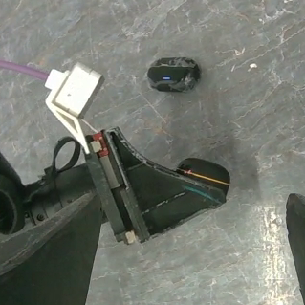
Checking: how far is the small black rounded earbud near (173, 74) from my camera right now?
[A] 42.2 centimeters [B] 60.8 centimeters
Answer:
A
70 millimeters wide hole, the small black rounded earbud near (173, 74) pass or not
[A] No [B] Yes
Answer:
B
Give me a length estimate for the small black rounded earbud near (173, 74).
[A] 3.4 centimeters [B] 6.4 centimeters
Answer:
B
